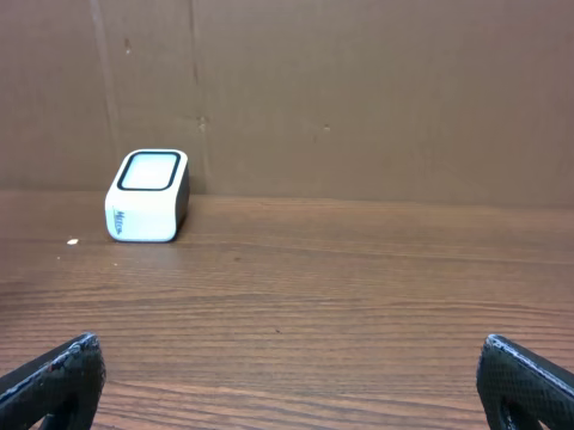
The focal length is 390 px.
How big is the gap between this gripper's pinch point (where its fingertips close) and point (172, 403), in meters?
0.24

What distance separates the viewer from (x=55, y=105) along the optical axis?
608 mm

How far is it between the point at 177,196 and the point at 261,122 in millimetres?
183

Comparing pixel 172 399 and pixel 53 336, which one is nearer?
pixel 172 399

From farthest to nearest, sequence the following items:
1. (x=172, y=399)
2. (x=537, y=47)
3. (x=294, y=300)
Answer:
1. (x=537, y=47)
2. (x=294, y=300)
3. (x=172, y=399)

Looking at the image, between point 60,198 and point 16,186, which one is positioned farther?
point 16,186

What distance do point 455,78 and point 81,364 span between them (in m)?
0.59

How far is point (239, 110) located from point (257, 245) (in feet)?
0.72

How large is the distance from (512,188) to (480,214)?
7.8 centimetres

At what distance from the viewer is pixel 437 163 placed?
605 mm

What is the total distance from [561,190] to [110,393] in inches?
26.63

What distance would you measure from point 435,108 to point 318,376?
1.417ft

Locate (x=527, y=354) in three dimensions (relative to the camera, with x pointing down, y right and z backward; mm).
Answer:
(29, 50, -79)

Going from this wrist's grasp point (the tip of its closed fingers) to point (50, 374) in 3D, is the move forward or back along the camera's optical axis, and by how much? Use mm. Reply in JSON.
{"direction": "back", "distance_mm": 19}

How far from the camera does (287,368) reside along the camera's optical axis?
1.050ft

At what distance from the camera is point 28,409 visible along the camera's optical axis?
0.228 feet

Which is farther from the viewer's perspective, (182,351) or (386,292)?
(386,292)

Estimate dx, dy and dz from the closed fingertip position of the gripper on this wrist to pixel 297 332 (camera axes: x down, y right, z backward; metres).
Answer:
(0.074, 0.009, -0.265)

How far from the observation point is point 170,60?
1.859 feet

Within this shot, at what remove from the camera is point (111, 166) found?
2.121 ft

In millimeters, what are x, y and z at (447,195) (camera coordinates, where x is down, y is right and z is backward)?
(-32, 261, -626)

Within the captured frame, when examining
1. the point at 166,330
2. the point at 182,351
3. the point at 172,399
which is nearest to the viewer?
the point at 172,399

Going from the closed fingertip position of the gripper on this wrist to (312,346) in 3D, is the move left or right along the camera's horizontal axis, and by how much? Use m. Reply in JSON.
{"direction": "right", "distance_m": 0.023}

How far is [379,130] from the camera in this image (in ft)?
1.93

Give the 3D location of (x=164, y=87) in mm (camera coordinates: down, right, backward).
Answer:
(-193, -185, -585)

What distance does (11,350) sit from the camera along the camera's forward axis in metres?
0.34

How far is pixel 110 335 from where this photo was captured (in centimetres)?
35.2
